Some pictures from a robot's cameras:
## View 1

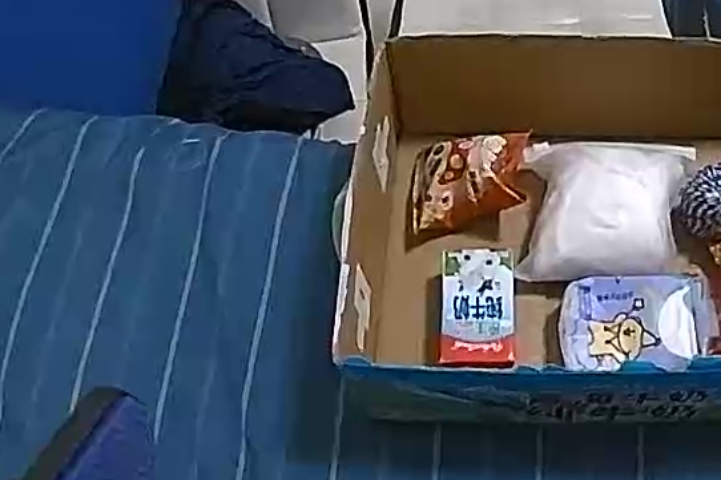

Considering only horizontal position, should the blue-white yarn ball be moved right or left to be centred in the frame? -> left
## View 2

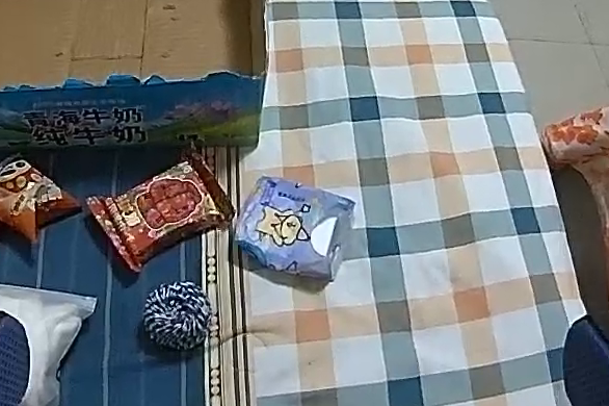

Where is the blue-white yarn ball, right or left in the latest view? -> left
